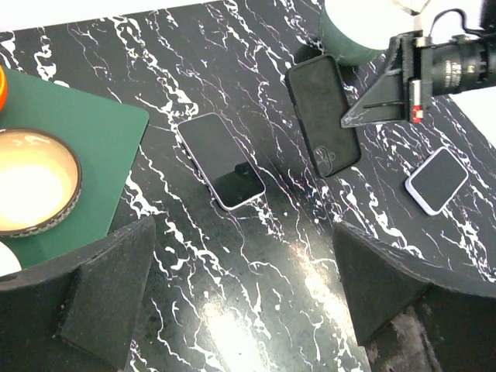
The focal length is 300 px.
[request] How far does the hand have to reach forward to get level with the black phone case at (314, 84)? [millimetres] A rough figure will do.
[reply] 267 millimetres.
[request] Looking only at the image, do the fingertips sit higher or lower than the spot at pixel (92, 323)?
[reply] Higher.
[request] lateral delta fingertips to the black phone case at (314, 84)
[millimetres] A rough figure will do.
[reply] 83 millimetres right.
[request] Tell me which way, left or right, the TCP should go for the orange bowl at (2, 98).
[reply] Left.
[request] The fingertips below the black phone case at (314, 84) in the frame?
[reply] Yes.
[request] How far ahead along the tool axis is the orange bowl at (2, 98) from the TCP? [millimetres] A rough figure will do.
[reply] 201 millimetres.
